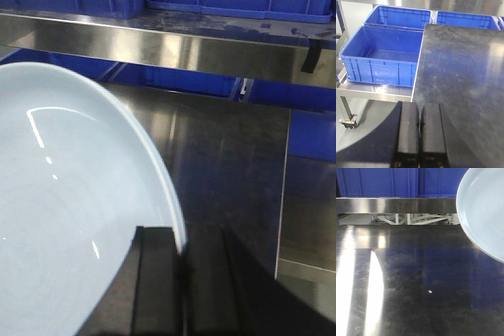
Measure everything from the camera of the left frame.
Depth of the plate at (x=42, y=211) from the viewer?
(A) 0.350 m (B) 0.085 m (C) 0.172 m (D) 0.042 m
(C) 0.172 m
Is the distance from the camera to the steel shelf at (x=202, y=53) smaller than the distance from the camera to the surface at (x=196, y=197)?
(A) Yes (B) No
(B) No
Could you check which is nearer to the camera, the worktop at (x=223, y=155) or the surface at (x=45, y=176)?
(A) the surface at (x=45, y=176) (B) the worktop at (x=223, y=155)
(A) the surface at (x=45, y=176)
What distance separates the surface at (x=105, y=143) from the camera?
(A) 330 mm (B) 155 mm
(B) 155 mm
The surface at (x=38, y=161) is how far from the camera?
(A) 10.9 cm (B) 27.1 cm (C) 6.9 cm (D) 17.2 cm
(D) 17.2 cm
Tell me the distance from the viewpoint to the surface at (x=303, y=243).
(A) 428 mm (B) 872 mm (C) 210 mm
(B) 872 mm
